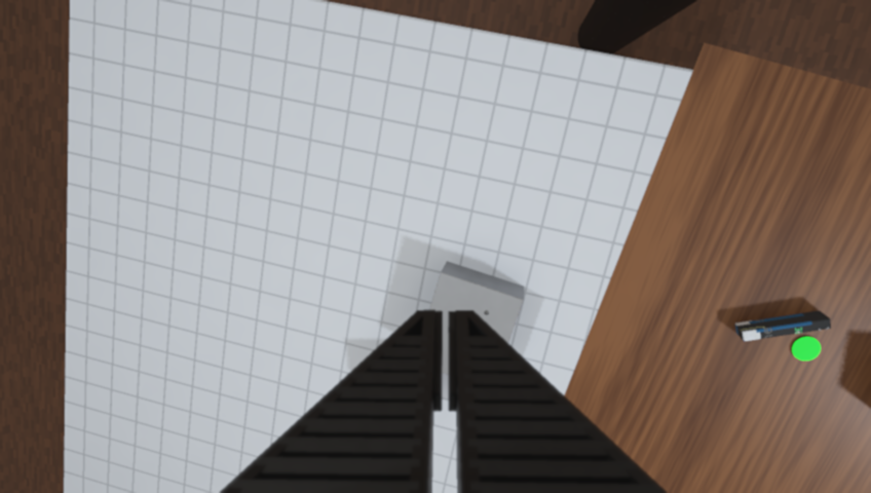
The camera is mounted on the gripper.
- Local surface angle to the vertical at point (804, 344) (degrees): 90°
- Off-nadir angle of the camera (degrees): 17°
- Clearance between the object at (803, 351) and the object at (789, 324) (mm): 12 mm
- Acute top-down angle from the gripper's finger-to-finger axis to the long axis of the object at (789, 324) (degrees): 14°
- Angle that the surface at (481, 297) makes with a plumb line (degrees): 90°
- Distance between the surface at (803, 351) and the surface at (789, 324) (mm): 39 mm
